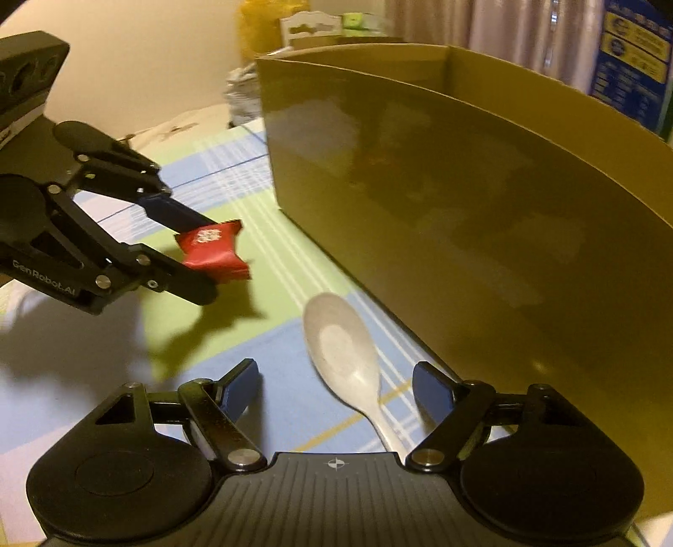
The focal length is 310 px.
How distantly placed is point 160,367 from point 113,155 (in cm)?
13.0

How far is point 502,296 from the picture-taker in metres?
0.099

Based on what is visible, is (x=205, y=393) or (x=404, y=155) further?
(x=404, y=155)

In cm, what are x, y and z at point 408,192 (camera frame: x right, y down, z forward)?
(2.8, -3.7, 11.5)

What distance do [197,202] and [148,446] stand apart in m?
0.251

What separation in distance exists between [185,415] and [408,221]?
0.108 meters

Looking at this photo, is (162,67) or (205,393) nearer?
(205,393)

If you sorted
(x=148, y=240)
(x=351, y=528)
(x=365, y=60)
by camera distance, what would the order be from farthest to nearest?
(x=148, y=240)
(x=365, y=60)
(x=351, y=528)

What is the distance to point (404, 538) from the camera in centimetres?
3.5

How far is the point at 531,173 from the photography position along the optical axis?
0.068 m

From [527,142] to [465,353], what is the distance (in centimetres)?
9.6

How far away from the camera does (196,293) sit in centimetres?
15.3

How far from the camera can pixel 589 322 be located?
0.230 feet

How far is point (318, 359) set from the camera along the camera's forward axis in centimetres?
14.8

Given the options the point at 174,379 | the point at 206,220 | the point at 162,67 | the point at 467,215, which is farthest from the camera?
the point at 162,67

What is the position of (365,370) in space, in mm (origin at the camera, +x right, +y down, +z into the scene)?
(14, 39, 149)

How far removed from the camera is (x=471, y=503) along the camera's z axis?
40 mm

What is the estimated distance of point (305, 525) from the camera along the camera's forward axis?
1.50 inches

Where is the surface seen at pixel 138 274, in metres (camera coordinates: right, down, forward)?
(-0.088, -0.007, 0.120)

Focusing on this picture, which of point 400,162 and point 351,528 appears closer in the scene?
point 351,528

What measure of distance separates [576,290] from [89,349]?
251mm

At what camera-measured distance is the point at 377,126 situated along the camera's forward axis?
110mm

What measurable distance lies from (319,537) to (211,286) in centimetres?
14.2
